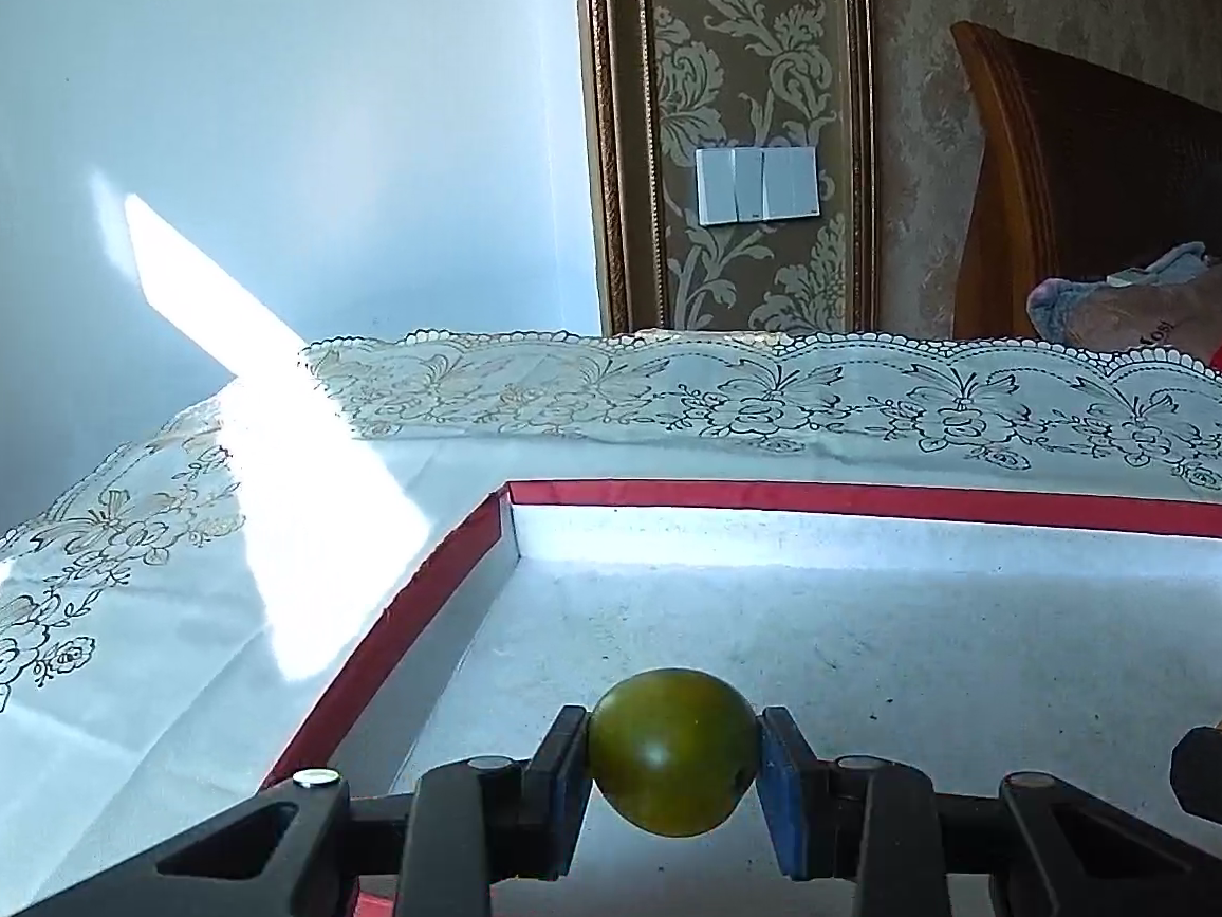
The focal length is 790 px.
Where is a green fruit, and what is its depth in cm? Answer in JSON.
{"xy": [672, 736], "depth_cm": 13.5}
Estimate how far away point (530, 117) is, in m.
0.74
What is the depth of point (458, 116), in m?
0.72
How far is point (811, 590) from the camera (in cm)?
29.2
